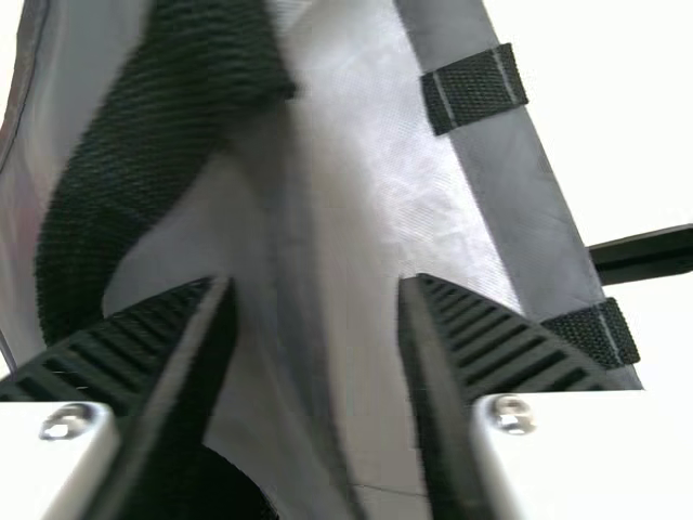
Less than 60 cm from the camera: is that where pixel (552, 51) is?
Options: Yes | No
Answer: Yes
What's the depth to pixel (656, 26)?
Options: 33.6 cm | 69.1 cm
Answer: 33.6 cm
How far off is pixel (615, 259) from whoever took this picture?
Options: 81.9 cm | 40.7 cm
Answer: 40.7 cm
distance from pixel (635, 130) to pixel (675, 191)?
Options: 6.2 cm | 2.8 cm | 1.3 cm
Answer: 6.2 cm
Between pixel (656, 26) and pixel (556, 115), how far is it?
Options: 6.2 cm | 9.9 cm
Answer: 9.9 cm
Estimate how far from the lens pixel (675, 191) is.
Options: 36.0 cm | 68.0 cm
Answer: 36.0 cm
